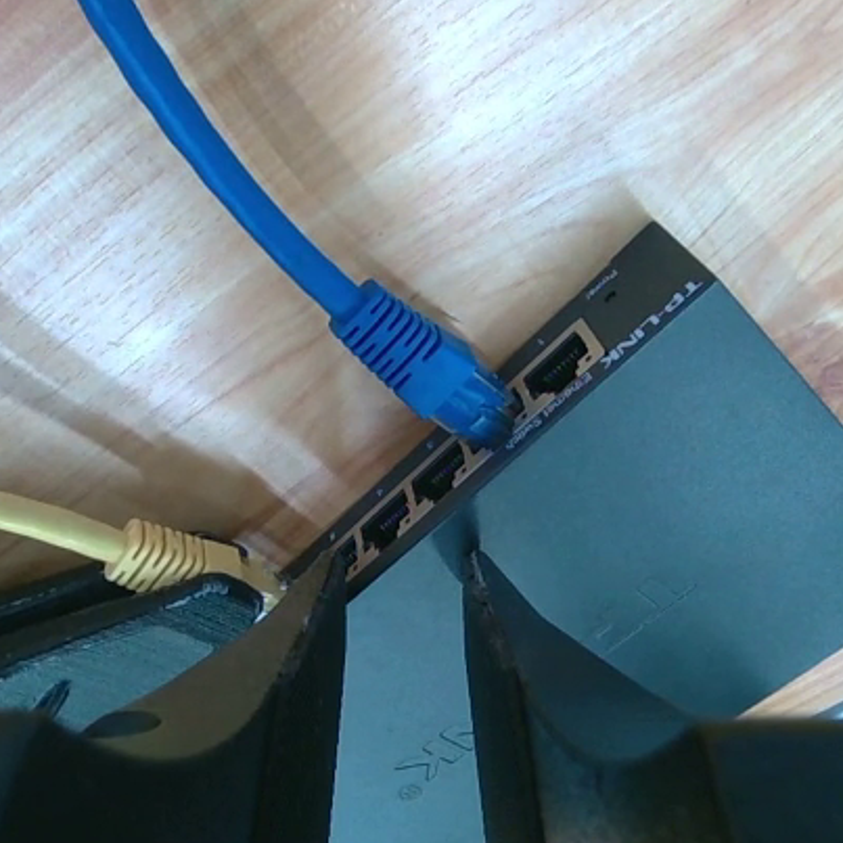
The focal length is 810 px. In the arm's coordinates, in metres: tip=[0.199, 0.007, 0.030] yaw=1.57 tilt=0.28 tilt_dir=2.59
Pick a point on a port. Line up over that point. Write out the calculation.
Port: pixel (431, 484)
Going straight down, the gripper lands at: (405, 579)
Gap right in the image ≈ 0.006 m
Gap up in the image ≈ 0.012 m
Image right, in the arm's axes = (cos(yaw), sin(yaw)) = (cos(1.57), sin(1.57)) = (0.001, 1.000)
Image up, in the arm's axes = (-sin(yaw), cos(yaw)) = (-1.000, 0.001)
Move = gap right × image right + gap up × image up = 0.006 × (0.001, 1.000) + 0.012 × (-1.000, 0.001) = (-0.012, 0.006) m
Goal = tip + move = (0.199, 0.007) + (-0.012, 0.006) = (0.187, 0.013) m
Distance to move = √((-0.012)² + 0.006²) = 0.013 m
Lined up before moving (within 0.02 m)? 0.013 < 0.02, so yes
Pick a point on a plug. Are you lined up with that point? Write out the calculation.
Plug: pixel (417, 358)
Going straight down, the gripper lands at: (405, 579)
Gap right in the image ≈ 0.003 m
Gap up in the image ≈ 0.041 m
Image right, in the arm's axes = (cos(yaw), sin(yaw)) = (cos(1.57), sin(1.57)) = (0.001, 1.000)
Image up, in the arm's axes = (-sin(yaw), cos(yaw)) = (-1.000, 0.001)
Move = gap right × image right + gap up × image up = 0.003 × (0.001, 1.000) + 0.041 × (-1.000, 0.001) = (-0.041, 0.003) m
Goal = tip + move = (0.199, 0.007) + (-0.041, 0.003) = (0.158, 0.010) m
Distance to move = √((-0.041)² + 0.003²) = 0.041 m
Lined up (within 0.02 m)? 0.041 ≥ 0.02, so no
